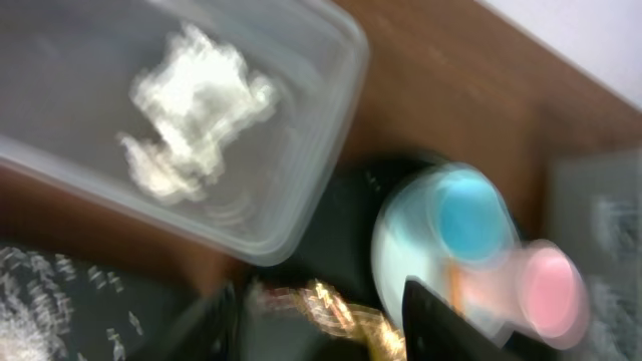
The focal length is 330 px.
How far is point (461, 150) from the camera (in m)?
0.394
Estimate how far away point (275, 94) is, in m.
0.317
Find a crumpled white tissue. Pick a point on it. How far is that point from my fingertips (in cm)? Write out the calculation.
Where the fingertips would meet: at (318, 296), depth ≈ 9.5 cm
Crumpled white tissue: at (196, 110), depth ≈ 28.3 cm
Ahead = object depth − fingertip depth = 28.3 − 9.5 = 18.8 cm
Right of the fingertips ≈ -10.8 cm
Down from the fingertips ≈ -9.5 cm
Straight-line distance = √(ahead² + right² + down²) = √(18.8² + (-10.8)² + (-9.5)²) = 23.7 cm
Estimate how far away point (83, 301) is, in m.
0.237
